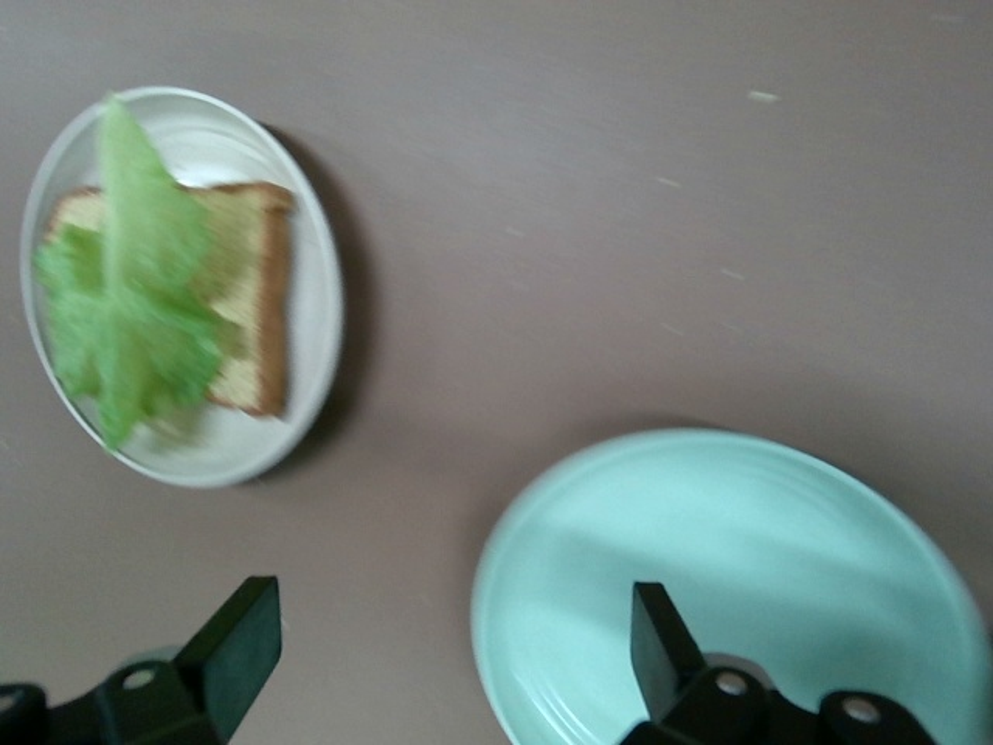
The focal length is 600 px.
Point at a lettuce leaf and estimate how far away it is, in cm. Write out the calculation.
Position in the image: (132, 334)
Edges: (101, 120), (152, 418)
Apparent size = √((152 - 101)² + (418 - 120)²) = 302 px
Actual size ≈ 15.3 cm
Depth = focal length · actual size / apparent size = 600 · 15.3 / 302 = 30.4 cm
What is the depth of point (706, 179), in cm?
24.4
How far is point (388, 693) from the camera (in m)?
0.329
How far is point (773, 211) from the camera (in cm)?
23.9
